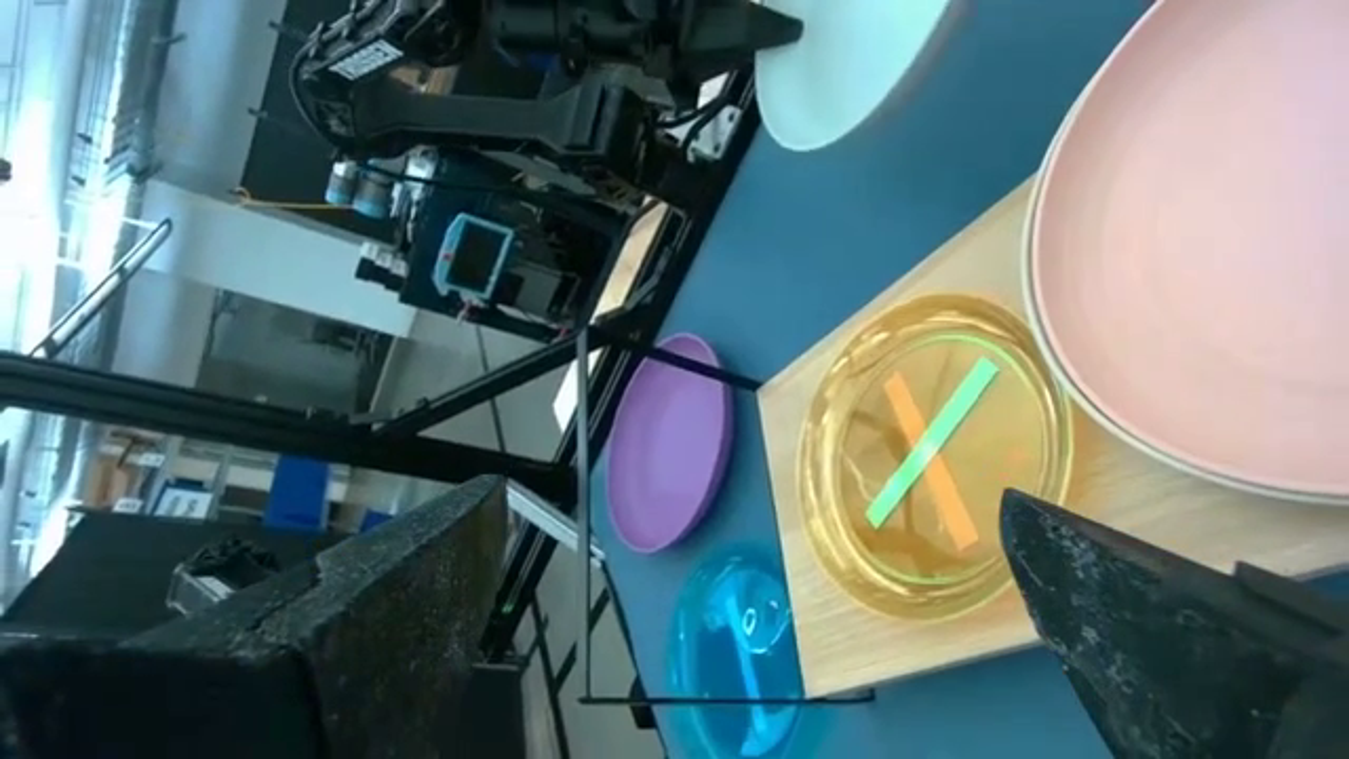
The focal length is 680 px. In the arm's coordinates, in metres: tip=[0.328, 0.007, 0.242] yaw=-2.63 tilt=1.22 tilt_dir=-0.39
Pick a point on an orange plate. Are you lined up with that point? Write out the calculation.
Orange plate: pixel (934, 454)
Spot straight below the gripper: (1308, 608)
Error right in the picture ≈ -0.119 m
Error up in the picture ≈ 0.089 m
Picture right, in the arm's axes = (cos(yaw), sin(yaw)) = (cos(-2.63), sin(-2.63)) = (-0.872, -0.490)
Picture up, in the arm's axes = (-sin(yaw), cos(yaw)) = (0.490, -0.872)
Move = error right × picture right + error up × picture up = -0.119 × (-0.872, -0.490) + 0.089 × (0.490, -0.872) = (0.147, -0.019) m
Target = tip + move = (0.328, 0.007) + (0.147, -0.019) = (0.475, -0.012) m
Length of the move = √(0.147² + (-0.019)²) = 0.148 m
Lined up (within 0.02 m)? 0.148 ≥ 0.02, so no
